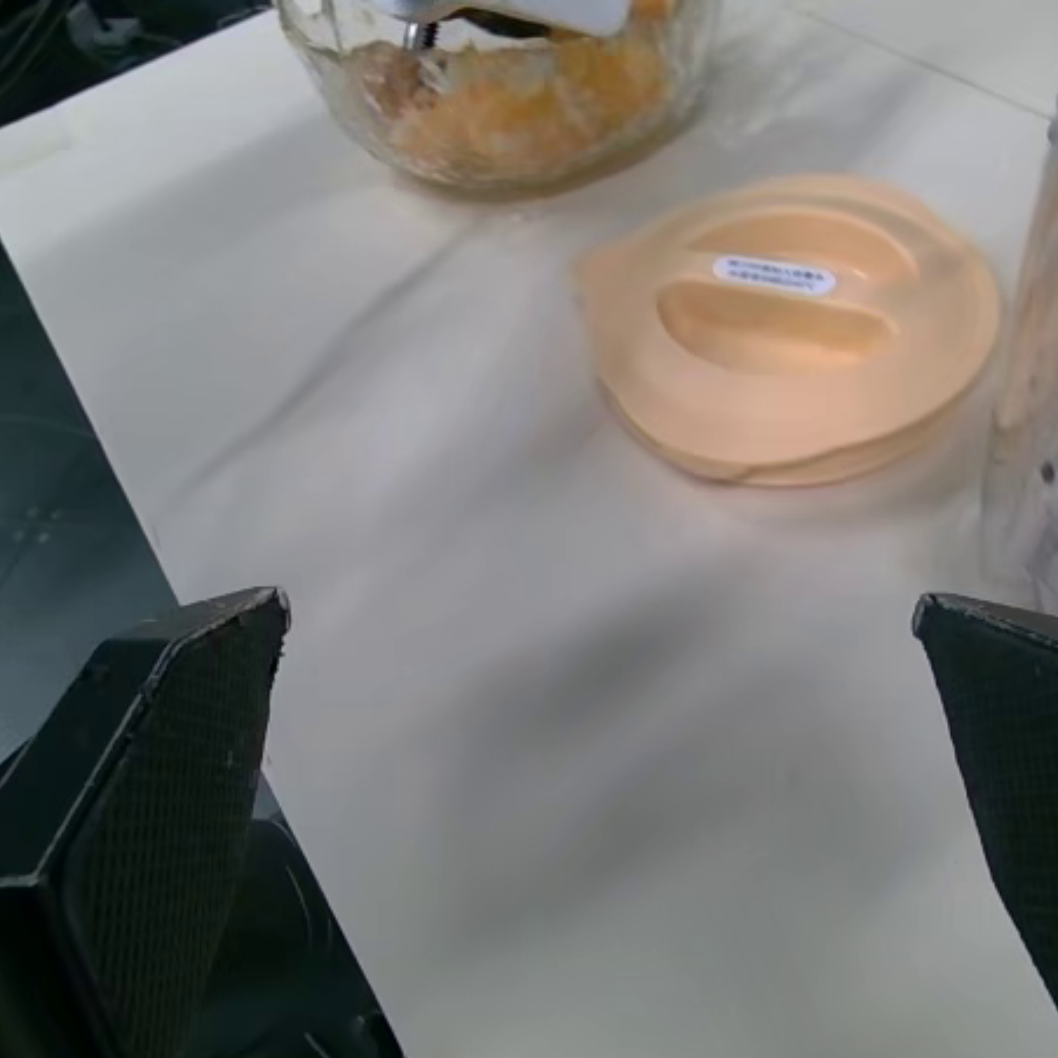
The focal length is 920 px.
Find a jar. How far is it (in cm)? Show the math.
Pixel: (484, 111)
Opposite edges: (324, 97), (695, 97)
Size in pixels = 695 - 324 = 371 px
Actual size ≈ 15.7 cm
Depth = focal length · actual size / size in pixels = 920 · 15.7 / 371 = 38.9 cm
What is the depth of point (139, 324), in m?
0.390
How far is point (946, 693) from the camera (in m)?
0.093
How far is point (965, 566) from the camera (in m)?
0.254
